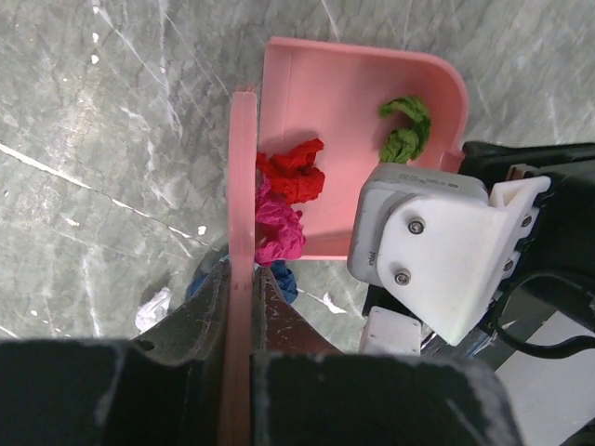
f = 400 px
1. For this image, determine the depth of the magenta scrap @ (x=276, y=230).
250 mm
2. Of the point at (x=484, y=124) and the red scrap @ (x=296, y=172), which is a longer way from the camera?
The point at (x=484, y=124)
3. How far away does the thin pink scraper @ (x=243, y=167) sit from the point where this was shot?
142 mm
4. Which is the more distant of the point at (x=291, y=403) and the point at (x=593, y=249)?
The point at (x=593, y=249)
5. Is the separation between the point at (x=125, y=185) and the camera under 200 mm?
No
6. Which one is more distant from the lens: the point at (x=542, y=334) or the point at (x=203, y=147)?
The point at (x=542, y=334)
